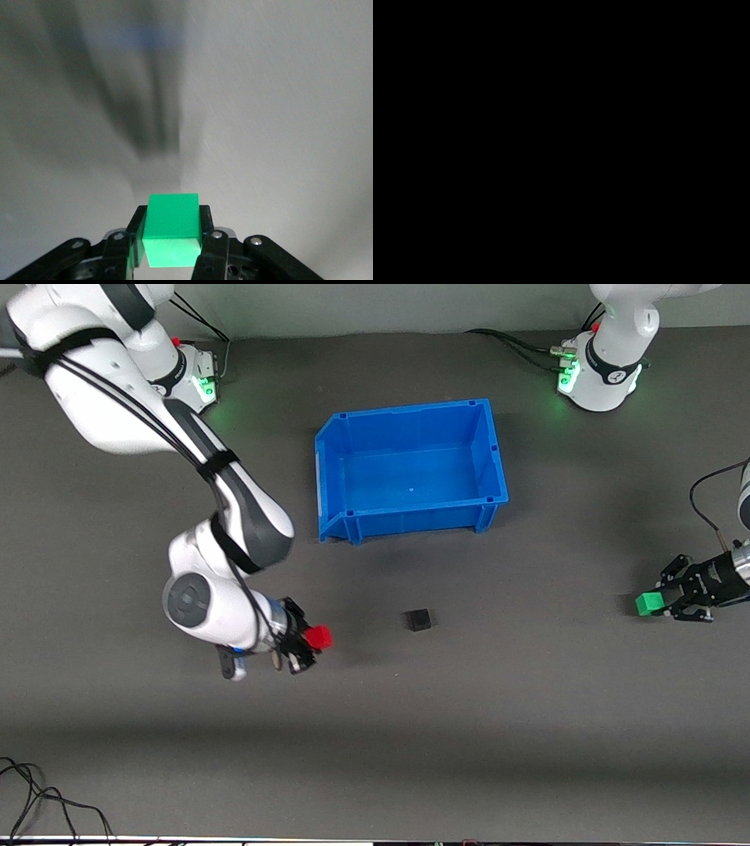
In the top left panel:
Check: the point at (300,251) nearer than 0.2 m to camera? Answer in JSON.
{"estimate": false}

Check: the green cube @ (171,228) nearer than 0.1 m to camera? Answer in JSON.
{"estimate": false}

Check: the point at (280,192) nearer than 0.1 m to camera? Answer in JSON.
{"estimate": false}

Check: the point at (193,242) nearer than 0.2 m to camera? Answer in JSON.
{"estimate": true}

